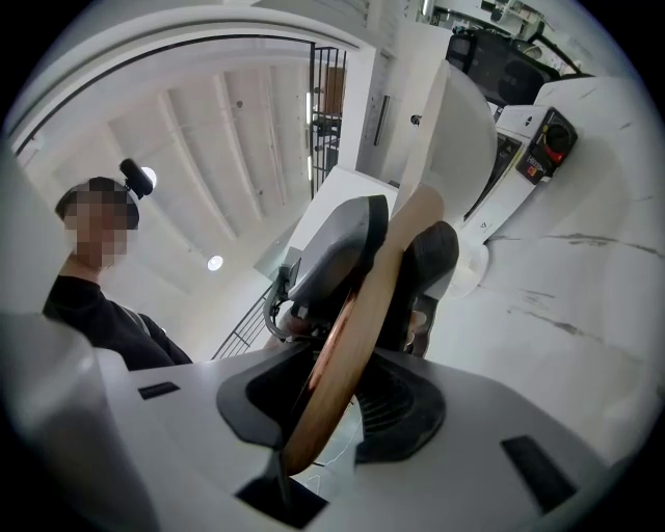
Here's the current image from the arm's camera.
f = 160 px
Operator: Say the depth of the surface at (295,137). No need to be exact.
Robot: 203 in
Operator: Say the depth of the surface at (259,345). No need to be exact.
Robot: 168 in
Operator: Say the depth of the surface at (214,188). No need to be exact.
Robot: 162 in
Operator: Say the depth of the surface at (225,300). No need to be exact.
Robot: 187 in
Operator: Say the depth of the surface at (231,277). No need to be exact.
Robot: 204 in
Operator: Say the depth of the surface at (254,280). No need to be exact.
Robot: 211 in
